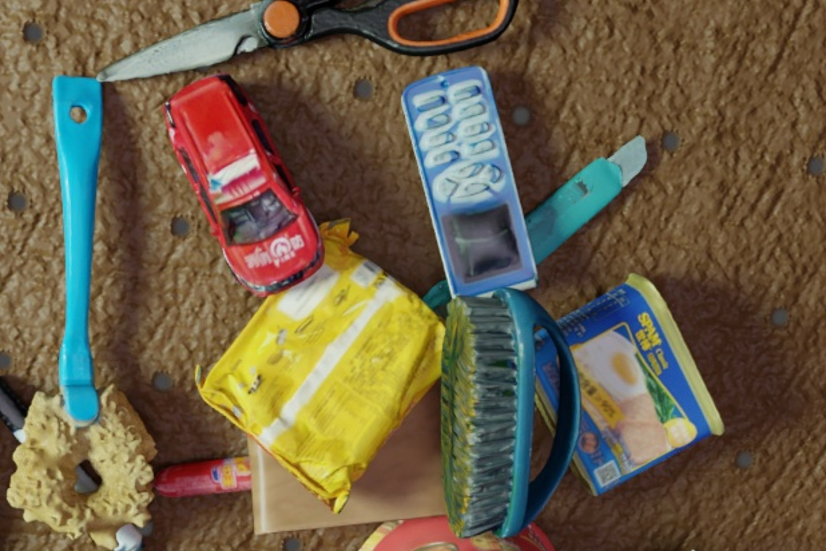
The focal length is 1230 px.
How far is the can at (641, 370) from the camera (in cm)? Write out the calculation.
Opposite edges: (577, 308), (655, 465)
Actual span ≈ 10.0 cm
Span in the image = √((655 - 577)² + (465 - 308)²) = 175 px
Distance from the camera = focal length · actual span / span in the image = 1230 · 10.0 / 175 = 70.3 cm
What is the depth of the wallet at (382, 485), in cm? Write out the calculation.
Opposite edges: (251, 476), (441, 451)
Actual span ≈ 10.8 cm
Span in the image = √((441 - 251)² + (476 - 451)²) = 192 px
Distance from the camera = focal length · actual span / span in the image = 1230 · 10.8 / 192 = 69.2 cm
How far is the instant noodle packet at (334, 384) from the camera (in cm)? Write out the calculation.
Opposite edges: (400, 283), (263, 451)
Actual span ≈ 11.8 cm
Span in the image = √((400 - 263)² + (451 - 283)²) = 217 px
Distance from the camera = focal length · actual span / span in the image = 1230 · 11.8 / 217 = 66.9 cm
